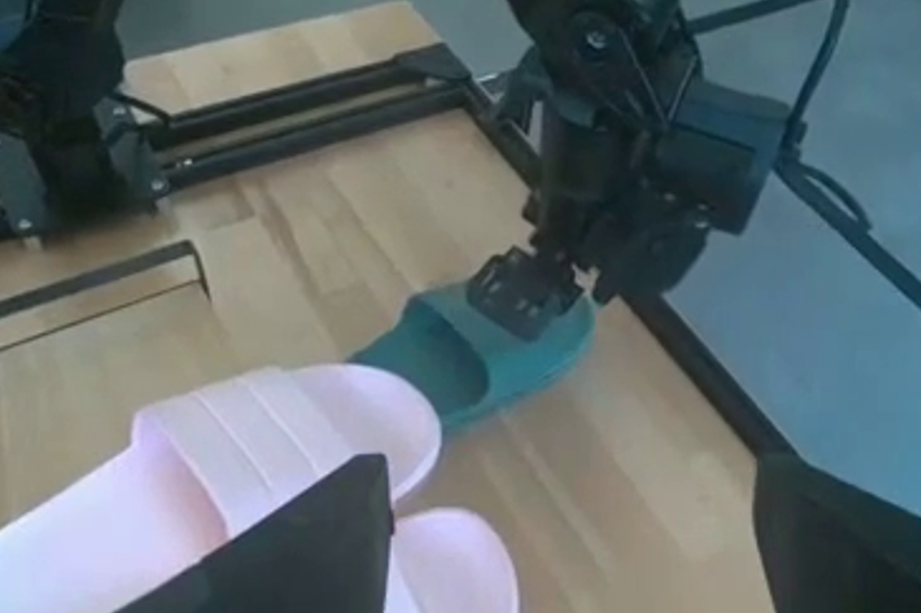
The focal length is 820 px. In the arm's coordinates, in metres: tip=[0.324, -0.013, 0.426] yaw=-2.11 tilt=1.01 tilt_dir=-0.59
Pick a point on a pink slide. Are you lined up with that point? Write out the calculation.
Pink slide: pixel (243, 440)
Going straight down, the gripper lands: below the image
Offset right in the image: about -0.117 m
Offset up in the image: about 0.141 m
Image right, in the arm's axes = (cos(yaw), sin(yaw)) = (cos(-2.11), sin(-2.11)) = (-0.513, -0.858)
Image up, in the arm's axes = (-sin(yaw), cos(yaw)) = (0.858, -0.513)
Move = offset right * image right + offset up * image up = -0.117 * (-0.513, -0.858) + 0.141 * (0.858, -0.513) = (0.181, 0.028) m
Target = tip + move = (0.324, -0.013) + (0.181, 0.028) = (0.505, 0.015) m
Length of the move = sqrt(0.181^2 + 0.028^2) = 0.183 m
Lined up (within 0.02 m)? 0.183 >= 0.02, so no
